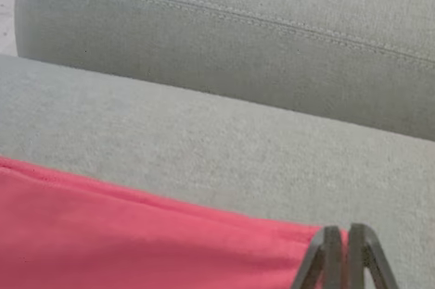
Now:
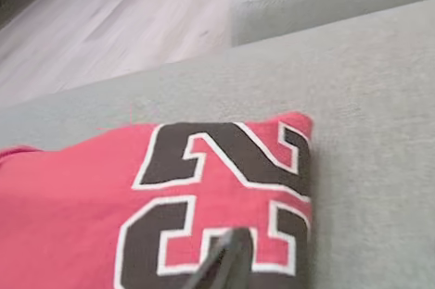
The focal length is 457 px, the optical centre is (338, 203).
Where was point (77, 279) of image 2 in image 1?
out of view
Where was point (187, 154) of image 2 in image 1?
out of view
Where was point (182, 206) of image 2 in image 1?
out of view
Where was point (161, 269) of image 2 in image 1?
out of view
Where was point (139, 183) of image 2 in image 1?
out of view
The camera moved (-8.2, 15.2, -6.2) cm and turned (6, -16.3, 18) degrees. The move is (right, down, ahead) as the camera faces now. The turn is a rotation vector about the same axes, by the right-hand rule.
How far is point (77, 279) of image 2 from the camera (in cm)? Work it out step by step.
Same point in image 1: out of view, so can't triangulate
Depth ~ 16.8 cm
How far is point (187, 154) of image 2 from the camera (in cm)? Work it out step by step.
Same point in image 1: out of view, so can't triangulate
Depth ~ 18.6 cm
